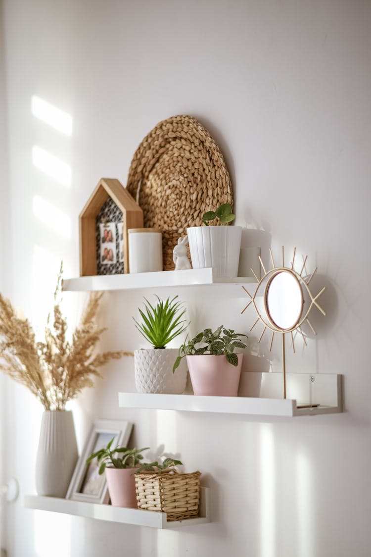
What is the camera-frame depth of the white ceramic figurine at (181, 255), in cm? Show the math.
Edge pixels: (180, 237), (184, 270)
True size parallel to the image plane ≈ 7.1 cm
Size in the image = sqrt((184 - 180)^2 + (270 - 237)^2) = 33 px
Focal length ≈ 1190 px
Distance from the camera = focal length * true size / size in the image = 1190 * 7.1 / 33 = 256.0 cm
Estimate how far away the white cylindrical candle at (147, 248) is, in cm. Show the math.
Edge pixels: (143, 228), (143, 273)
True size parallel to the image plane ≈ 9.9 cm
Size in the image = 273 - 228 = 45 px
Distance from the camera = focal length * true size / size in the image = 1190 * 9.9 / 45 = 261.8 cm
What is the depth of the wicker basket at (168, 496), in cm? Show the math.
Edge pixels: (136, 496), (200, 496)
True size parallel to the image plane ≈ 13.7 cm
Size in the image = 200 - 136 = 64 px
Distance from the camera = focal length * true size / size in the image = 1190 * 13.7 / 64 = 254.7 cm
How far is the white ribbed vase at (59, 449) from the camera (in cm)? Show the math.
Edge pixels: (62, 410), (54, 497)
True size parallel to the image plane ≈ 20.7 cm
Size in the image = sqrt((62 - 54)^2 + (497 - 410)^2) = 87 px
Distance from the camera = focal length * true size / size in the image = 1190 * 20.7 / 87 = 283.1 cm
